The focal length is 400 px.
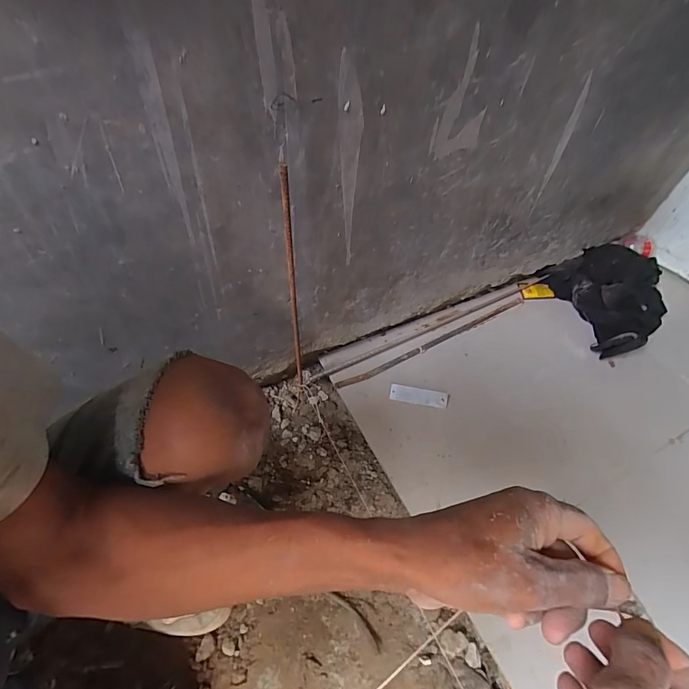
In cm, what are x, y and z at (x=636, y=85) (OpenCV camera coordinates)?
(40.5, -35.9, 54.9)

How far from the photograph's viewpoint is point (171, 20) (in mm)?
285

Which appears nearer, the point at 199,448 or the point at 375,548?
the point at 375,548

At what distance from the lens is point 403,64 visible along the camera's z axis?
37.9 centimetres

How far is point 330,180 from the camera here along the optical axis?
0.429 metres

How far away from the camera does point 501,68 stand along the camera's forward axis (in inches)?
16.63

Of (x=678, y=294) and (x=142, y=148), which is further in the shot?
(x=678, y=294)

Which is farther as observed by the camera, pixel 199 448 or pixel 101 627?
pixel 101 627

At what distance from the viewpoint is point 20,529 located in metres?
0.221

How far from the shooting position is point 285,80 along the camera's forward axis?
332 mm

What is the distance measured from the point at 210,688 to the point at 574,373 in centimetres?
74.9

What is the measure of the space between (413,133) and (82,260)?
0.362 m

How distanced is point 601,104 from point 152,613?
29.43 inches

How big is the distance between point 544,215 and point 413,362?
1.126ft

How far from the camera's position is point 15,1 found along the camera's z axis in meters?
0.236

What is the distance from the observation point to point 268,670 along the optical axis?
1.723ft

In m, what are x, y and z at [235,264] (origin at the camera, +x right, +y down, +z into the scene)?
(-0.127, -0.093, 0.460)

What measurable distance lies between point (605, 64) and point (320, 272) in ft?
1.431

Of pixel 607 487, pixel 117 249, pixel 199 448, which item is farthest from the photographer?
pixel 607 487

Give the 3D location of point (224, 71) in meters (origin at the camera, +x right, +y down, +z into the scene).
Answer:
(-0.100, -0.228, 0.331)

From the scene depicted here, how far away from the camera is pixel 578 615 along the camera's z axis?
0.221 meters

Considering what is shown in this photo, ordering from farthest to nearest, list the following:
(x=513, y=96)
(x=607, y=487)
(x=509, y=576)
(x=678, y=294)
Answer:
(x=678, y=294)
(x=607, y=487)
(x=513, y=96)
(x=509, y=576)

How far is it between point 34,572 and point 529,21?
2.012 feet
